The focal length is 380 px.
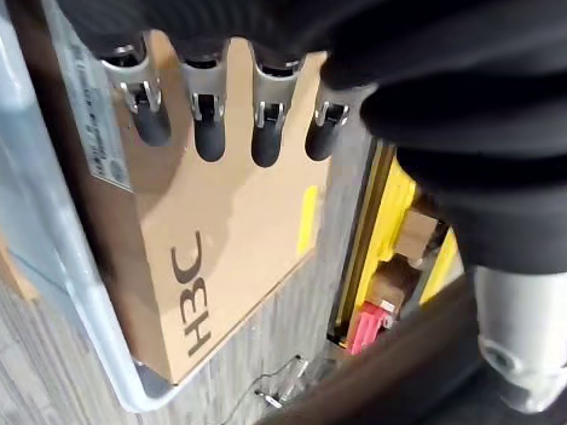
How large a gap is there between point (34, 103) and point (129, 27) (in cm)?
23.6

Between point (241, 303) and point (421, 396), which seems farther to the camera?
point (241, 303)

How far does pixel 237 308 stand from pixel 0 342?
607 millimetres

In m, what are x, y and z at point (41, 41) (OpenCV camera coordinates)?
(-0.162, -0.113, 0.258)

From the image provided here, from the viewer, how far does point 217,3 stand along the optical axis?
0.066 m

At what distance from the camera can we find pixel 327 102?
5.67 inches

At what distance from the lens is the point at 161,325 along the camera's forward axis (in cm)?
35.2

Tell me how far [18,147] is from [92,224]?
8.3 centimetres

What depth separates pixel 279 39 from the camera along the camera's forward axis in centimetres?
6.8

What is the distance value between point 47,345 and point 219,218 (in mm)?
721

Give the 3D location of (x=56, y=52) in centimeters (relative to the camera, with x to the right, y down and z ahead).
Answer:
(-15.1, -10.5, 25.6)

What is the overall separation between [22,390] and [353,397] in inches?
38.31

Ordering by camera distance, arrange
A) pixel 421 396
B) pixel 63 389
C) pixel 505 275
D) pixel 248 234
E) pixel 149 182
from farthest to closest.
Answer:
pixel 63 389, pixel 248 234, pixel 149 182, pixel 421 396, pixel 505 275

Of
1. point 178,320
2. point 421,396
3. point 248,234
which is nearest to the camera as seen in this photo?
point 421,396

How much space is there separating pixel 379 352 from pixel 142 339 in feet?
1.019

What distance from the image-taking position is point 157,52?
25.9 cm

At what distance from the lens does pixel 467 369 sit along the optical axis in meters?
0.139

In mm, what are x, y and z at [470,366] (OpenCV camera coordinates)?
(70, 58, 140)

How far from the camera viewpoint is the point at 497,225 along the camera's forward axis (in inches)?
2.58

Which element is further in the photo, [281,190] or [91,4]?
[281,190]

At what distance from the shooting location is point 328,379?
6.18 inches

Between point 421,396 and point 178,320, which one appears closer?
point 421,396

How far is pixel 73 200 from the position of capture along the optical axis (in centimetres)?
32.8
